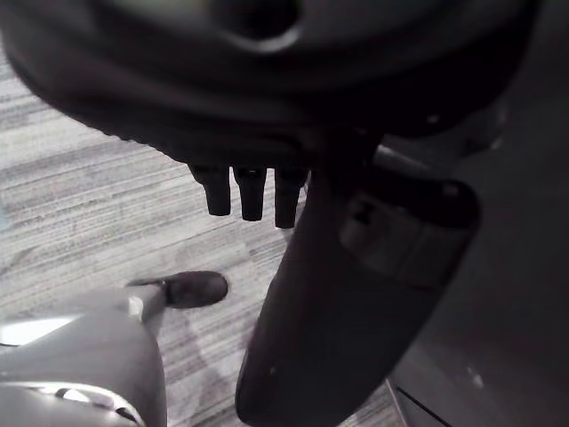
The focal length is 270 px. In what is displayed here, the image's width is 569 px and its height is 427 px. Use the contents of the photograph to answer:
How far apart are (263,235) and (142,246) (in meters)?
0.268

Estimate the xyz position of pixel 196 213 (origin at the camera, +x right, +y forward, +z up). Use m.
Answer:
(-0.191, 0.570, 0.020)

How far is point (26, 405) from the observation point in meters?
0.131

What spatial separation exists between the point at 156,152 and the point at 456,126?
0.654 metres

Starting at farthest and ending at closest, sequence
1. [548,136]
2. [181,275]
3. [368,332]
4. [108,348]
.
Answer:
[181,275], [108,348], [548,136], [368,332]

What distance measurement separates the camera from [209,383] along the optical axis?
50.4 centimetres

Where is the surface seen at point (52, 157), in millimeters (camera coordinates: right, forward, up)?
(-506, 581, 142)

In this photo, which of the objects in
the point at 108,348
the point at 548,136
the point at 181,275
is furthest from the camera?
the point at 181,275

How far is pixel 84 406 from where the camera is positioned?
14.3cm

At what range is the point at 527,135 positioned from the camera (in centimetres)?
9.0

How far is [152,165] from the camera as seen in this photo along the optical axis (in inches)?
23.70

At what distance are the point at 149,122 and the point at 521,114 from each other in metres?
0.112

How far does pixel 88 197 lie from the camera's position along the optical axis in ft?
1.910

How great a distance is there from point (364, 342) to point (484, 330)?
0.182 metres

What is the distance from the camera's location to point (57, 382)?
0.143 m

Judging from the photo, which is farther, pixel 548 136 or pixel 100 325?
pixel 100 325

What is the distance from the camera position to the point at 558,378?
0.151 metres

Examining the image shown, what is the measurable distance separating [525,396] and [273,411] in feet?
0.624

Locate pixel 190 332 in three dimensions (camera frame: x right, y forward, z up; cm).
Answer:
(-18.1, 51.1, -21.0)

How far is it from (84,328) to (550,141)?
0.277 metres

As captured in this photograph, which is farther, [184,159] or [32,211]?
[32,211]

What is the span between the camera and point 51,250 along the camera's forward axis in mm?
559

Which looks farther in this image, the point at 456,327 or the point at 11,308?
the point at 11,308
